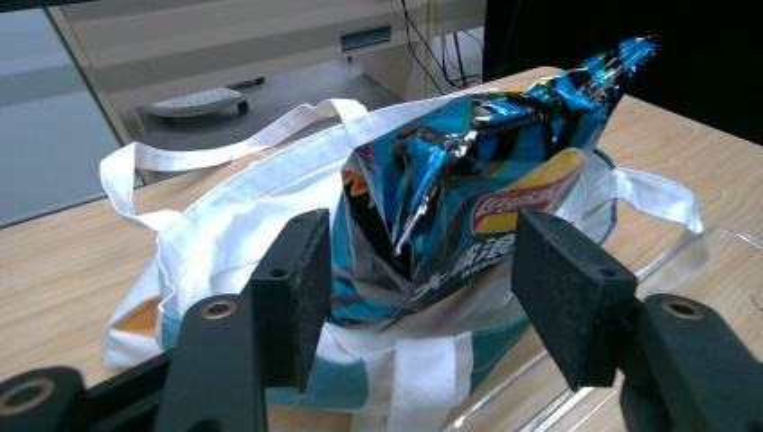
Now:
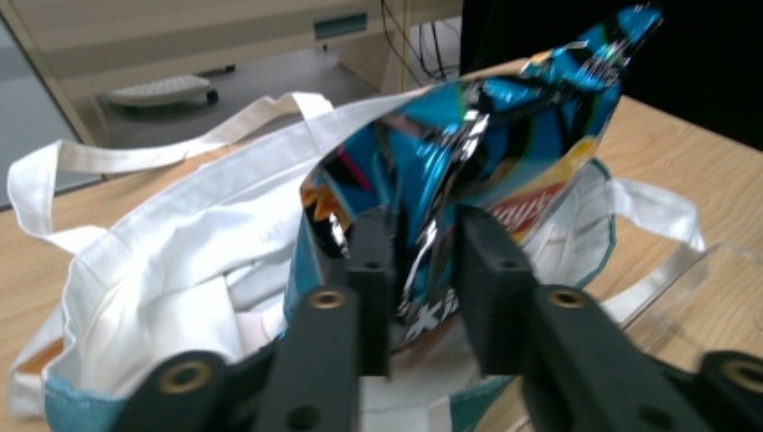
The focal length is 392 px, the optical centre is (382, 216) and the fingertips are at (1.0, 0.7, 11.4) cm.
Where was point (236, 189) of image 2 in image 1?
[283, 183]
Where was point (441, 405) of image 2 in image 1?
[465, 339]
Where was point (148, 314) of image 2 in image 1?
[214, 284]
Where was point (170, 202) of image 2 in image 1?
[228, 193]
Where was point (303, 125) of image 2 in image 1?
[341, 126]
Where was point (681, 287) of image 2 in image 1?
[680, 266]
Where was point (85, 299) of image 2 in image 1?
[170, 266]
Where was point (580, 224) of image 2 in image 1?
[587, 208]
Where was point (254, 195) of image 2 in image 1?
[297, 188]
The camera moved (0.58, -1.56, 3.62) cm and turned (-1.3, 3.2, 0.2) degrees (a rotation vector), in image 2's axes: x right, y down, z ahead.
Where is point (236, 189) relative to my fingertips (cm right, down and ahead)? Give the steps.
In image 1: (283, 183)
Lens distortion: small
Without the rotation = (283, 183) rotated by (1.3, -3.2, -0.2) degrees = (259, 174)
Parallax in x = 259 - 236 = 23 px
Pixels from centre = 259 - 382 = -123 px
Depth = (focal length * move right - pixels from centre * move ahead) / parallax = (392 * 0.58 - (-123) * 3.62) / 23 = (227.36 - (-445.26)) / 23 = 672.62 / 23 = 29.2 cm
Right of the camera = (x - centre x) * depth / focal length = (236 - 382) * 29.2 / 392 = -10.9 cm
Down from the camera = (y - centre y) * depth / focal length = (189 - 216) * 29.2 / 392 = -2.0 cm
From the fingertips = (right, down, depth) - fingertips = (-10.9, -2.0, 29.2) - (1.0, 0.7, 11.4) = (-11.9, -2.7, 17.8) cm
Between the fingers? no
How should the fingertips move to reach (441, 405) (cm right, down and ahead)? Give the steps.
In image 1: (465, 339)
Lens distortion: small
Without the rotation = (465, 339) rotated by (1.3, -3.2, -0.2) degrees = (442, 328)
Parallax in y = 328 - 405 = -77 px
Pixels from centre = 328 - 216 = 112 px
Depth = (focal length * move down - pixels from centre * move ahead) / parallax = (392 * (-1.56) - 112 * 3.62) / (-77) = (-611.52 - 405.44) / (-77) = -1016.96 / (-77) = 13.2 cm
Right of the camera = (x - centre x) * depth / focal length = (441 - 382) * 13.2 / 392 = 2.0 cm
Down from the camera = (y - centre y) * depth / focal length = (405 - 216) * 13.2 / 392 = 6.4 cm
From the fingertips = (right, down, depth) - fingertips = (2.0, 6.4, 13.2) - (1.0, 0.7, 11.4) = (1.0, 5.7, 1.8) cm
Between the fingers? no
